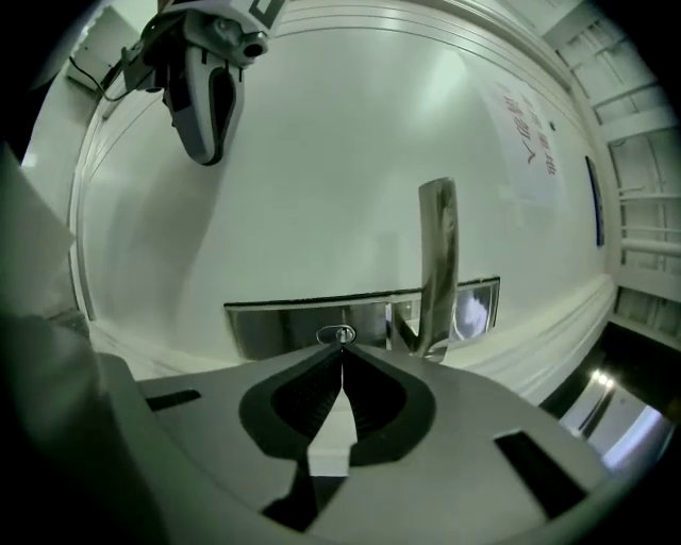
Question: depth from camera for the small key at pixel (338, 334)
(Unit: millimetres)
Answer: Roughly 158 mm from the viewpoint.

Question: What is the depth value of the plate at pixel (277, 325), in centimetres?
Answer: It's 16.2 cm away.

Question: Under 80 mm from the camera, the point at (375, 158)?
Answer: no

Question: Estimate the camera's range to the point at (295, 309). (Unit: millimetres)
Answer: 159 mm or so.

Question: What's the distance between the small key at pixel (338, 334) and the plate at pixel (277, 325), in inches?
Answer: Estimated: 2.6 in.

